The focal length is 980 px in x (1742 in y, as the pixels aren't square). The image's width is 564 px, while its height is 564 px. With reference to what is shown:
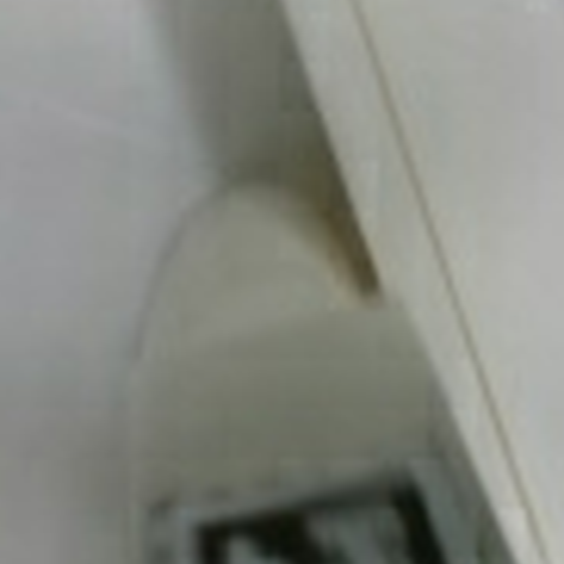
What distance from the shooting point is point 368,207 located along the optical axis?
112mm

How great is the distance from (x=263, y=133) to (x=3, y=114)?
3.5cm

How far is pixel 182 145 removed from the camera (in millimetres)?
135

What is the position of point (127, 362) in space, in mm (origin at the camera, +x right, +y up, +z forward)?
(-22, -6, 139)

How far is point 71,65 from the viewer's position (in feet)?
0.43

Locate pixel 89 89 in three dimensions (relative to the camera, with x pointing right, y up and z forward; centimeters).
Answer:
(-2.6, 1.5, 13.2)

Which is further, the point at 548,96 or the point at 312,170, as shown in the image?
the point at 312,170

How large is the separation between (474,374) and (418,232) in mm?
12

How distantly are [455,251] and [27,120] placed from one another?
0.06 m

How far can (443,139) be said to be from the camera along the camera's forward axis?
0.11m

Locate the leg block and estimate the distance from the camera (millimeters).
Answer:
(498, 139), 113 millimeters

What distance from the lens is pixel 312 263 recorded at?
0.12 m

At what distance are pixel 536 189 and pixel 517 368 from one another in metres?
0.01

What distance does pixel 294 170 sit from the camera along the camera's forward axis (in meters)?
0.14

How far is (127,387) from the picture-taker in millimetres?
139

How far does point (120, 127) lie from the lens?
134 millimetres
